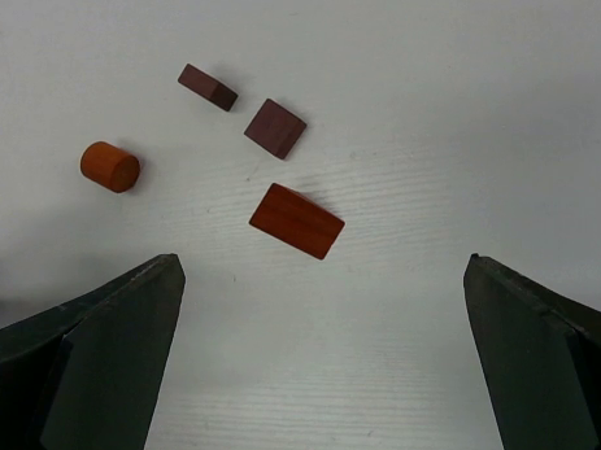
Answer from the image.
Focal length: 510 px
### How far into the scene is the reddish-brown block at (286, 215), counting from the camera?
Approximately 31.2 cm.

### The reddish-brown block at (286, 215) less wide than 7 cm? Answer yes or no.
yes

